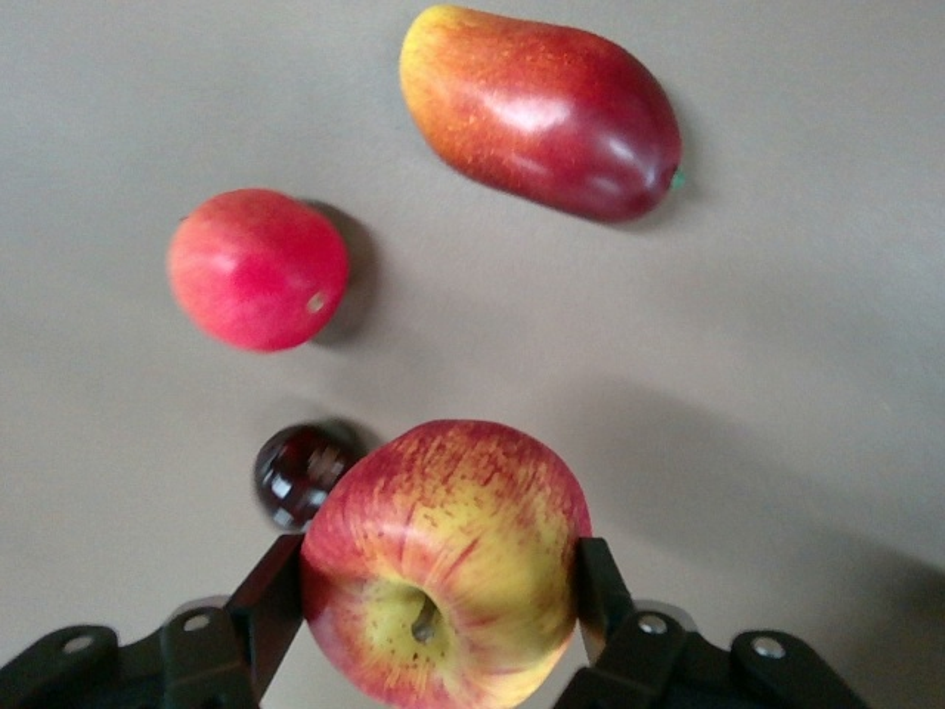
If they were matching objects, which would take up fewer pixels in this wrist-camera shot, the red-and-yellow mottled apple or the uniformly red round fruit at x=259, y=269?
Answer: The uniformly red round fruit
If I crop a thin strip at a time from the left side, which of the red-and-yellow mottled apple or the small dark glossy fruit at x=299, y=473 stays in the picture longer?
Answer: The red-and-yellow mottled apple
Name the side of the small dark glossy fruit at x=299, y=473 where the red-and-yellow mottled apple is, right or left.
Answer: Right
Sweeping sideways from the photo's centre, which direction gets you to the uniformly red round fruit at x=259, y=269 before you hit the edge, left or right?
Answer: Left
